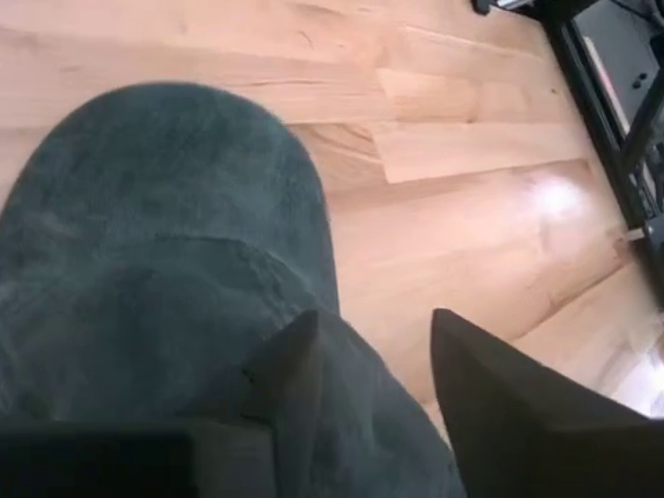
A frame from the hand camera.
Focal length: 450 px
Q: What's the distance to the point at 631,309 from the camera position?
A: Roughly 49.6 centimeters
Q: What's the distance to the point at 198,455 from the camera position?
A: Roughly 3.5 centimeters
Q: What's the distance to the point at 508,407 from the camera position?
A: Roughly 6.8 centimeters
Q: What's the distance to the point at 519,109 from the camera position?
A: Roughly 47.7 centimeters
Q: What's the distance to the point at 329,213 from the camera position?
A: Roughly 27.2 centimeters
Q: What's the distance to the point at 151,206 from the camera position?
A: Roughly 17.4 centimeters
